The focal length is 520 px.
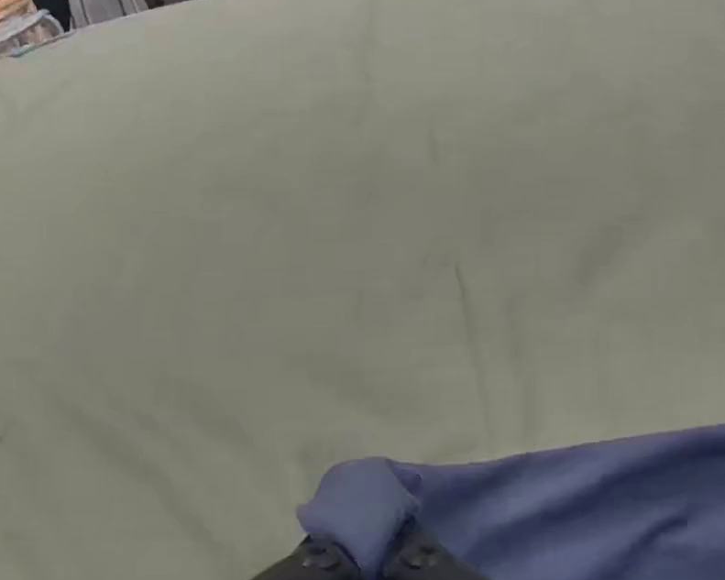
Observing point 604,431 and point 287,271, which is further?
point 287,271

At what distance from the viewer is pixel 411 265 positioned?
0.813ft

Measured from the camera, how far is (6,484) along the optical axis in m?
0.183

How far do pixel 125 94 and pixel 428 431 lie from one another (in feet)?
1.457

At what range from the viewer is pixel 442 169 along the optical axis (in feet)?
0.984

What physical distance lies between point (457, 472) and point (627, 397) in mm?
83

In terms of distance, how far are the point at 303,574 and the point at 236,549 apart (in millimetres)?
89

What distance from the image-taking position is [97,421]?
0.666 feet

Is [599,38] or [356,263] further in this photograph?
[599,38]

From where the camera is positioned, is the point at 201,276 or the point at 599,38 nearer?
the point at 201,276

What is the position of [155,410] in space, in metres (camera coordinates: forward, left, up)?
(0.205, 0.087, -0.050)

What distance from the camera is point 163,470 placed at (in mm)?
185

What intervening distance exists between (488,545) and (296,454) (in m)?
0.079

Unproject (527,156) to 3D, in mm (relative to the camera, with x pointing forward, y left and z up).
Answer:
(302, -100, 82)

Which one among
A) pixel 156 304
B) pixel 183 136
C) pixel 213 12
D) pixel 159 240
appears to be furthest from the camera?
pixel 213 12

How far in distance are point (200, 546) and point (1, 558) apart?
9.1 centimetres

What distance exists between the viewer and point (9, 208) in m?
0.341

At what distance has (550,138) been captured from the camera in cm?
31.5

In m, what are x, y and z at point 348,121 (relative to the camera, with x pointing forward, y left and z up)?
(0.352, 0.010, 0.118)

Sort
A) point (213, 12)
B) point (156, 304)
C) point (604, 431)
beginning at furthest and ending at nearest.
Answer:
point (213, 12) → point (156, 304) → point (604, 431)

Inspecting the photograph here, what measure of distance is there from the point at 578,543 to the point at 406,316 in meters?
0.120

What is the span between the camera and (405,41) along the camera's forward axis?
45.6 cm

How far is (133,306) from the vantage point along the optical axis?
250 millimetres
